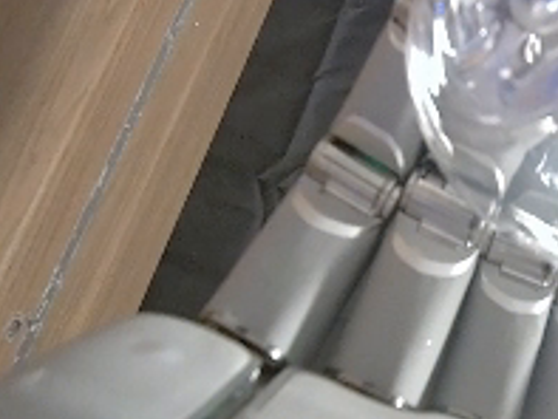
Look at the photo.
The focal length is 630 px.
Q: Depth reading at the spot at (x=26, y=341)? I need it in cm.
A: 43.6 cm.
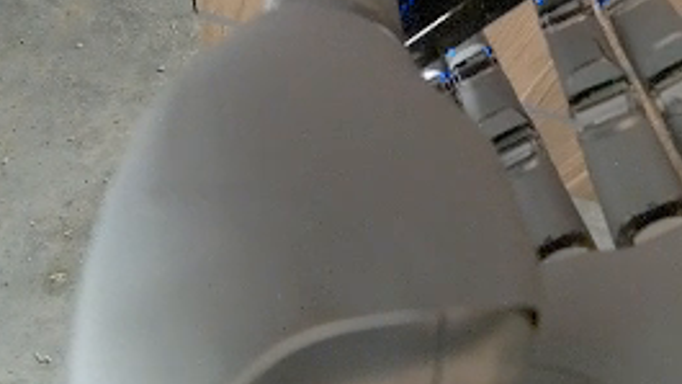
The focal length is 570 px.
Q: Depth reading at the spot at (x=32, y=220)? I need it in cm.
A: 86.5 cm.
